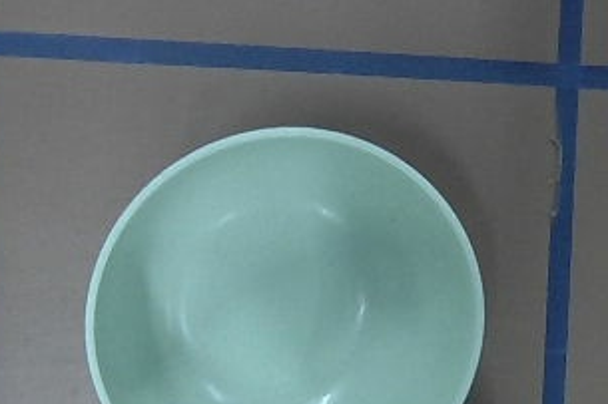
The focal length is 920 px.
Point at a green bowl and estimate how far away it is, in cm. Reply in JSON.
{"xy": [288, 299], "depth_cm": 39.4}
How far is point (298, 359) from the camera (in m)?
0.398
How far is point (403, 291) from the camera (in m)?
0.382
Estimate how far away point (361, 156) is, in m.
0.355
